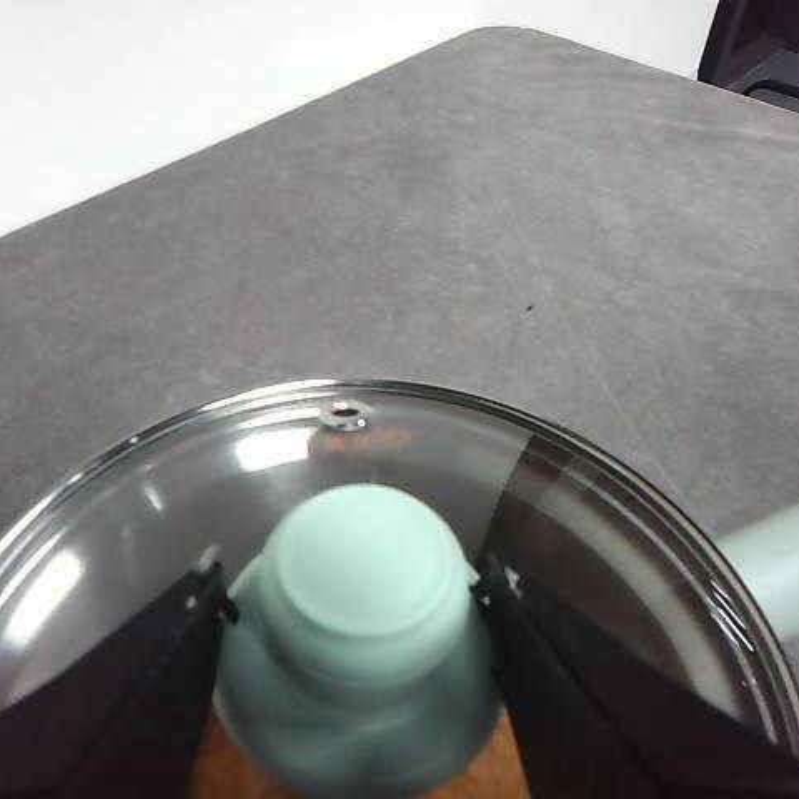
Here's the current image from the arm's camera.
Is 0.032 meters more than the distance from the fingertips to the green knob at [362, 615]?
yes
